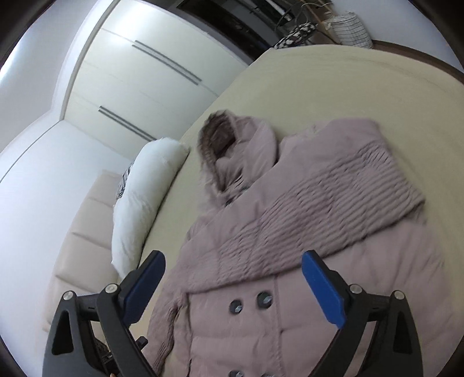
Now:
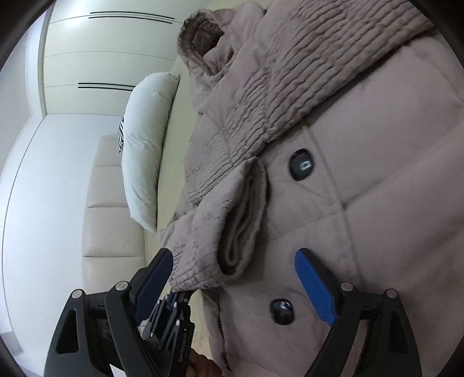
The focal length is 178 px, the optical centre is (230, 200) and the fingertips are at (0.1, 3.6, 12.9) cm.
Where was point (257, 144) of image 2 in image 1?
[238, 280]
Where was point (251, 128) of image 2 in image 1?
[237, 265]
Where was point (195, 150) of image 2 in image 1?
[193, 253]
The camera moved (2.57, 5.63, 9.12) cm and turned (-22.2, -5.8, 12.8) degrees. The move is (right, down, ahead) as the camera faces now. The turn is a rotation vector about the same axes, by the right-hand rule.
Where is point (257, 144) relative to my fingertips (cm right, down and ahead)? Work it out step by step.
Same point in image 1: (238, 280)
Lens distortion: too large to triangulate
Depth by eye ~ 15.5 cm
Right of the camera ~ 2.5 cm
Down from the camera ~ -5.2 cm
From the fingertips = (right, down, depth) - fingertips = (2.5, -5.2, 15.5) - (0.1, 3.6, 12.9) = (2.4, -8.8, 2.6) cm
Would closing now pinch that exact spot? no
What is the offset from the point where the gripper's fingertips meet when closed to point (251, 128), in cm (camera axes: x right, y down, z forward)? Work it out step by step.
Same point in image 1: (237, 265)
Lens distortion: too large to triangulate
Depth by eye ~ 15.7 cm
Right of the camera ~ 2.0 cm
Down from the camera ~ -6.8 cm
From the fingertips = (right, down, depth) - fingertips = (2.0, -6.8, 15.7) - (0.1, 3.6, 12.9) = (1.9, -10.4, 2.8) cm
Would closing now pinch that exact spot? no
